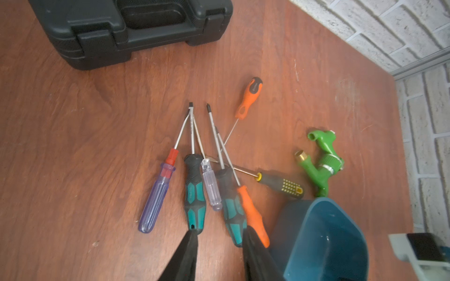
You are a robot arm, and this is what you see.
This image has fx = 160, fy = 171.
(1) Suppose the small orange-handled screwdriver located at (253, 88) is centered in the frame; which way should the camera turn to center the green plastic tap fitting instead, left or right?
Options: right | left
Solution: right
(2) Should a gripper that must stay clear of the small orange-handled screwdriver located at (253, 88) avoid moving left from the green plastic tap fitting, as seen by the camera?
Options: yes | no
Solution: yes
